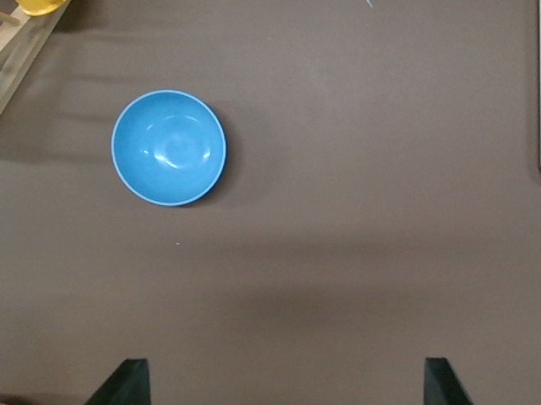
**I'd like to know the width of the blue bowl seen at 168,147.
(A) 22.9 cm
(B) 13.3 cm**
(B) 13.3 cm

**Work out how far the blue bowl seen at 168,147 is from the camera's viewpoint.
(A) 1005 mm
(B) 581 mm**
(B) 581 mm

